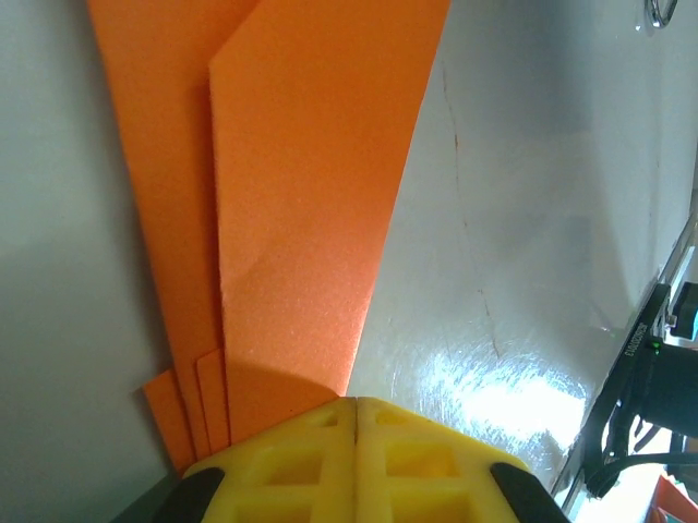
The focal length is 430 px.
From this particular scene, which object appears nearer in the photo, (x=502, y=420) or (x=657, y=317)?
(x=502, y=420)

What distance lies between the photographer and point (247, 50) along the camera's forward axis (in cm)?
6.1

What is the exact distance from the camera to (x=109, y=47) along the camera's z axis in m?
0.052

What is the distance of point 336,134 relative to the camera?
0.075 meters

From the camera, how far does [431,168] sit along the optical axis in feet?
0.351

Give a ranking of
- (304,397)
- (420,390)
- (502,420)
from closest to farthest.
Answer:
(304,397) → (420,390) → (502,420)

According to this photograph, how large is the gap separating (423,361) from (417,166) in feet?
0.173

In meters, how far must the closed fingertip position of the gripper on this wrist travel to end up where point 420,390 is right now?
0.031

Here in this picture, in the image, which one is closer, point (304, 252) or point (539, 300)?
point (304, 252)

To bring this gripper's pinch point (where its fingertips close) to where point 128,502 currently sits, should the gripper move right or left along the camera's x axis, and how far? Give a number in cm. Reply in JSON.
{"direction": "left", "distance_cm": 3.5}

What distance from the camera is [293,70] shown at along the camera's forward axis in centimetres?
6.6

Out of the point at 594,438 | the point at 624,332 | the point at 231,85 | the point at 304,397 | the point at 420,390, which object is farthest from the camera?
the point at 624,332

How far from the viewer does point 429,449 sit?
0.233 ft

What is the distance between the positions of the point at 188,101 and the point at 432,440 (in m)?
0.064

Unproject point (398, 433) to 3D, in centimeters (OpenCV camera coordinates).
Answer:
(0.8, 3.0, 7.4)

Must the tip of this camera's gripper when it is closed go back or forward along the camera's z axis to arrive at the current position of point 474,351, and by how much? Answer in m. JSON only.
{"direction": "forward", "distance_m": 0.046}

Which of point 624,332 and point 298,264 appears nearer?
point 298,264

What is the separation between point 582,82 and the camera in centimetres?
17.6

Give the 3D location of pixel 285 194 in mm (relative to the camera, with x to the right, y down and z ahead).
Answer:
(-10, -11, 69)

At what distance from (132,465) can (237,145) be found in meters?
0.050

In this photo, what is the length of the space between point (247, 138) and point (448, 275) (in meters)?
0.075

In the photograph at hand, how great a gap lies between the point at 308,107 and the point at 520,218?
4.14 inches

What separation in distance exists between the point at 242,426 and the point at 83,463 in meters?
0.023

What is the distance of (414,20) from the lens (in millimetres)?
84

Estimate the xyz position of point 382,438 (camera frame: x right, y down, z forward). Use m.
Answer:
(0.005, 0.030, 0.072)

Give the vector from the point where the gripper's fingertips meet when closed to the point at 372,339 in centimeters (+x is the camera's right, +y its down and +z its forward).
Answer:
(0.4, -1.6, 0.7)

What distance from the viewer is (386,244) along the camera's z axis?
99 mm
